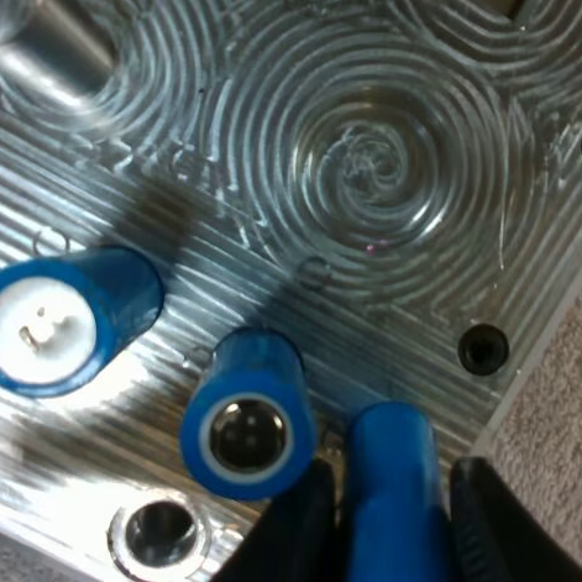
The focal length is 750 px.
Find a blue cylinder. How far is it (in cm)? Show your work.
Pixel: (53, 316)
Edge pixels: (56, 258), (79, 385)
Size in the image = √((79 − 56)² + (385 − 258)²) = 129 px
Real size ≈ 1.7 cm
Depth = focal length × real size ÷ size in the image = 750 × 1.7 ÷ 129 = 9.9 cm
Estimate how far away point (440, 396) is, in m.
0.152
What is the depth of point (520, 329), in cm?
15.3
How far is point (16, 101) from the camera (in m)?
0.135
